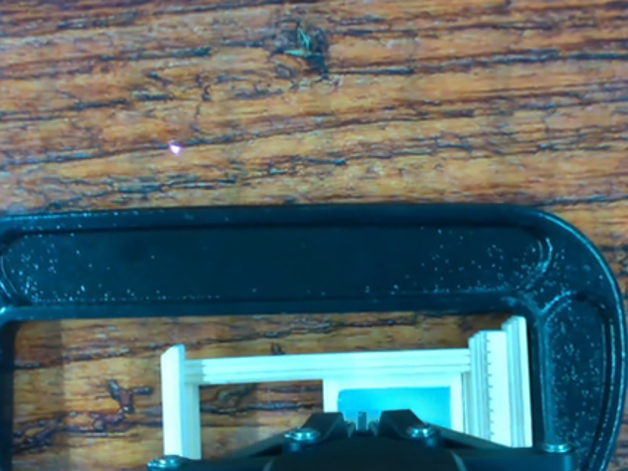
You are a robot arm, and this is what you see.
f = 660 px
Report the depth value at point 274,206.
The camera is 11.2 inches from point 274,206.
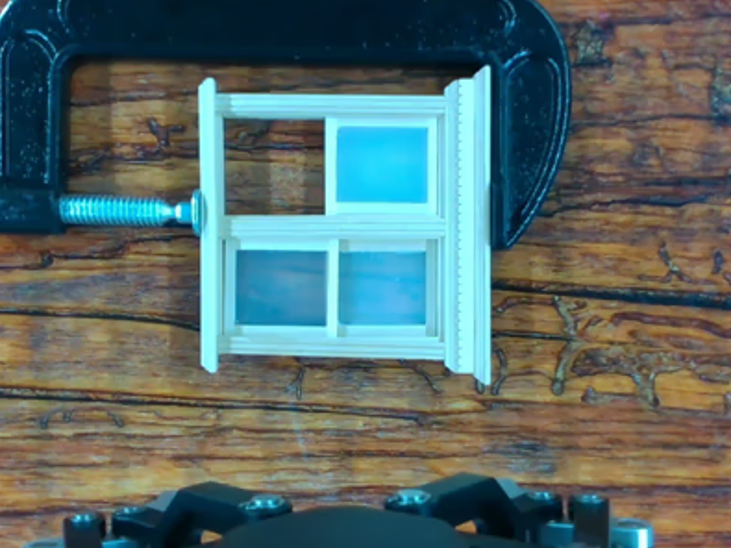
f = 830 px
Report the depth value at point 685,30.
The camera is 17.9 inches from point 685,30.
